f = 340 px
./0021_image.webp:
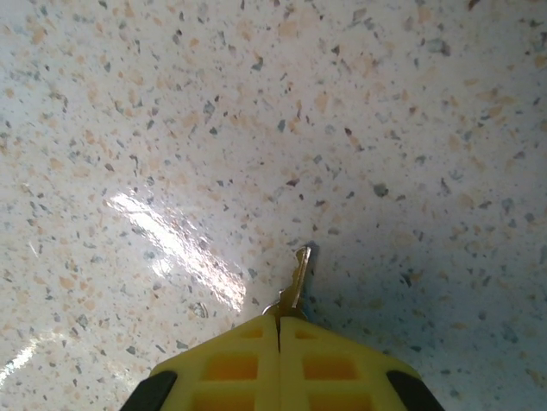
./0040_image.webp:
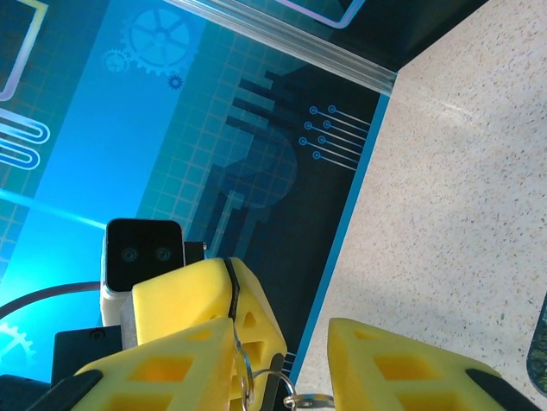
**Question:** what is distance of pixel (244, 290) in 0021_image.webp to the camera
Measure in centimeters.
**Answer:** ~9.7 cm

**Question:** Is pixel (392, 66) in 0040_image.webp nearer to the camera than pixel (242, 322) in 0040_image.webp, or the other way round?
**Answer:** pixel (242, 322) in 0040_image.webp

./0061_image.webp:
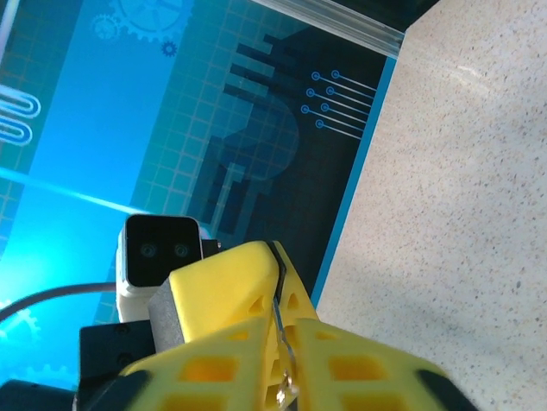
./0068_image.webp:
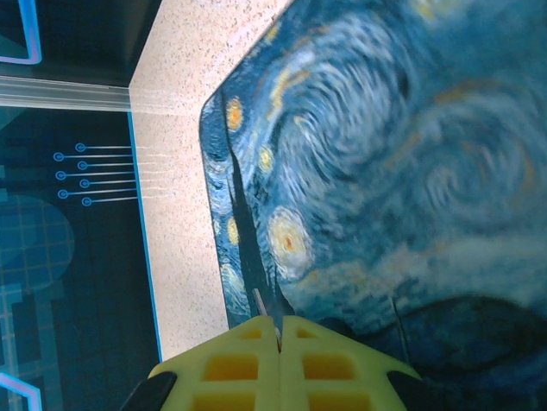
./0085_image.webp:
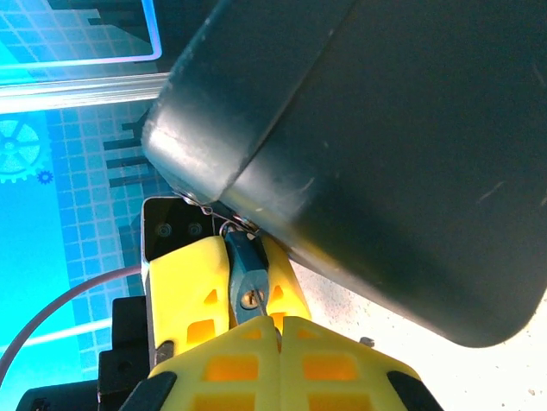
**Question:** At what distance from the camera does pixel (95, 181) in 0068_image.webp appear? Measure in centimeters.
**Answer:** ~68.3 cm

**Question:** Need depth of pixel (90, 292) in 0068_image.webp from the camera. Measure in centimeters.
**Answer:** ~65.5 cm

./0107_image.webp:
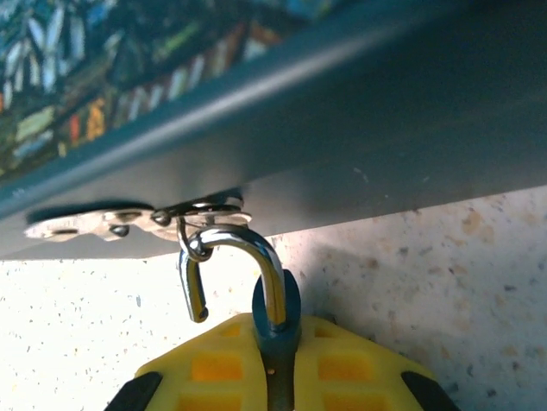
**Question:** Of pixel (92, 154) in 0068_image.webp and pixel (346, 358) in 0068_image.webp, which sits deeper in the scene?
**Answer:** pixel (92, 154) in 0068_image.webp

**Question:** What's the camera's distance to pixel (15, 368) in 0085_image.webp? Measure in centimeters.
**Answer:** ~64.6 cm

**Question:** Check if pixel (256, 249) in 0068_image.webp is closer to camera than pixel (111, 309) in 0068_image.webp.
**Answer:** yes

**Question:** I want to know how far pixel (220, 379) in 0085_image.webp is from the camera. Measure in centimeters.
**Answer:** ~7.1 cm

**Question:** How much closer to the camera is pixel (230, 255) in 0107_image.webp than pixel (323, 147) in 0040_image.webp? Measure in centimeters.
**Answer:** 63.5 cm

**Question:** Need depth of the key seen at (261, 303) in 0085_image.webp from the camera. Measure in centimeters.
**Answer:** ~11.2 cm

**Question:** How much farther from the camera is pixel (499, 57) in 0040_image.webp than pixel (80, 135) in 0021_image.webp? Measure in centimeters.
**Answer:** 30.0 cm

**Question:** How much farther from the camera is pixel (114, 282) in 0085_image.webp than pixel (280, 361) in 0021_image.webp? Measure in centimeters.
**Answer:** 63.9 cm

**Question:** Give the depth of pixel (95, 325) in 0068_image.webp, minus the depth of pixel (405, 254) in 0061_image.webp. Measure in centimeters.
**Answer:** 23.5 cm

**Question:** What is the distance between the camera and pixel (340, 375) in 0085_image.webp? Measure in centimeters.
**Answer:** ~7.2 cm

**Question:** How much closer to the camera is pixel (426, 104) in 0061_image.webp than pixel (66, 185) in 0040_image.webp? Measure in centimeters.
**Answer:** 17.5 cm

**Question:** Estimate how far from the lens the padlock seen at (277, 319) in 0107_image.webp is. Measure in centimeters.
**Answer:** ~7.5 cm

